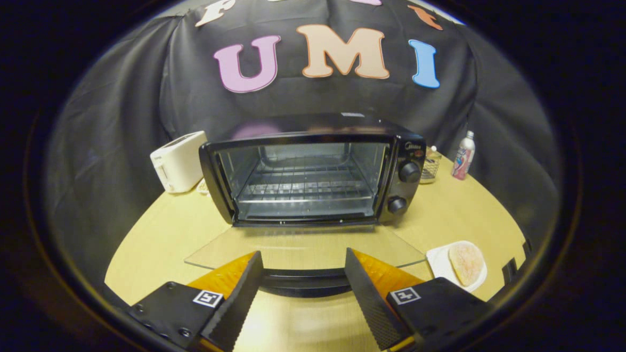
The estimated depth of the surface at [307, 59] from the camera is 51.9 cm.
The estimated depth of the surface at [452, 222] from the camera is 29.9 cm.
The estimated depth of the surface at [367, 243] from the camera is 27.6 cm.
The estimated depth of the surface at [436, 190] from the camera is 41.8 cm.
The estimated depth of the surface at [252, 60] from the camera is 50.6 cm.
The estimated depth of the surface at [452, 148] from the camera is 72.3 cm.
